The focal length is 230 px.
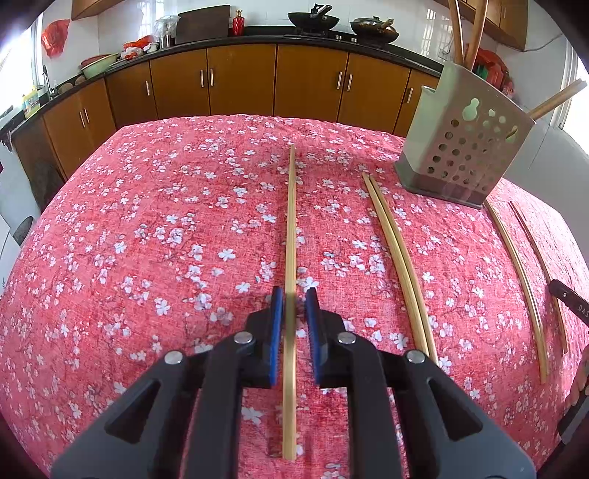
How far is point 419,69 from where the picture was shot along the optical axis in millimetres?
862

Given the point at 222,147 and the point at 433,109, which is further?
the point at 222,147

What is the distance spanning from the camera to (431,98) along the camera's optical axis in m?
0.148

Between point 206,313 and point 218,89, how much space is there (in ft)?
4.316

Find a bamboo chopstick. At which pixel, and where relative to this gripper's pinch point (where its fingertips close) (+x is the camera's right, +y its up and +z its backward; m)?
(292, 235), offset (-0.001, 0.038, -0.027)

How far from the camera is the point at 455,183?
19.4 cm

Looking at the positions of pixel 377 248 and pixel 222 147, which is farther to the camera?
pixel 222 147

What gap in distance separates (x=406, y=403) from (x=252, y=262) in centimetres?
11.7

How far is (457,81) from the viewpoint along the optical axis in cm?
11.0

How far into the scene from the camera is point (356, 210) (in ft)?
0.601

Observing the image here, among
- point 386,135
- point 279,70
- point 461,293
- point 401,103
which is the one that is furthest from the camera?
point 401,103

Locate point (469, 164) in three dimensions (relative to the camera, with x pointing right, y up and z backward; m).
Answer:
(0.182, 0.079, -0.173)

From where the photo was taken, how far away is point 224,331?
11.3 centimetres

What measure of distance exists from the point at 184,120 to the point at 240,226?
0.246 metres

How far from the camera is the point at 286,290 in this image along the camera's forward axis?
130 mm

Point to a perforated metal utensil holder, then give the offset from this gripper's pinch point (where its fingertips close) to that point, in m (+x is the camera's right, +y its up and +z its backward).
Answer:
(465, 147), offset (0.168, 0.125, -0.028)

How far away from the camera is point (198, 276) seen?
5.21 inches

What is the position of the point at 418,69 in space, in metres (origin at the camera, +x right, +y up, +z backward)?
(0.716, 0.978, -0.864)

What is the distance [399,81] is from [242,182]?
51.70 inches
